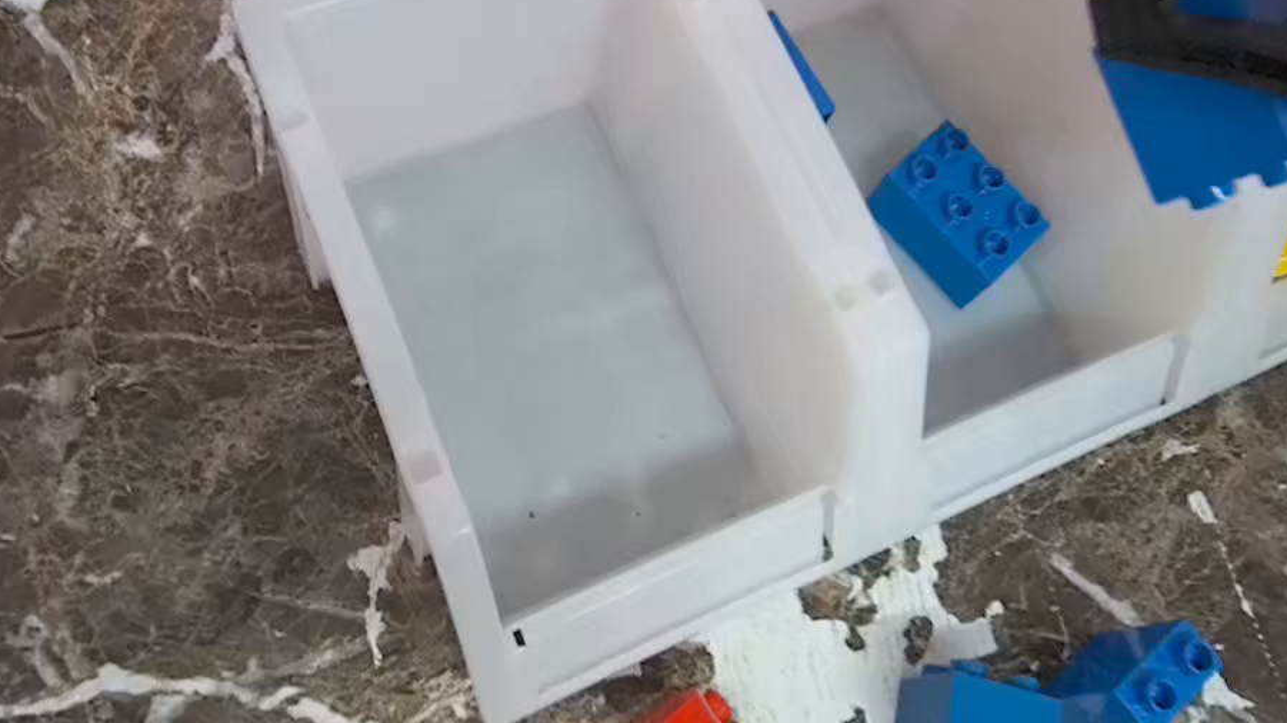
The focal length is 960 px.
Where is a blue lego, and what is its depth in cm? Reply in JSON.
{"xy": [947, 206], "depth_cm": 30.9}
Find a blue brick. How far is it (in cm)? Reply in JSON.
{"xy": [976, 717], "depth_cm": 26.2}
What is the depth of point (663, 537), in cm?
29.6
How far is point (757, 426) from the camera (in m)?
0.29
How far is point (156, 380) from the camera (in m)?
0.29
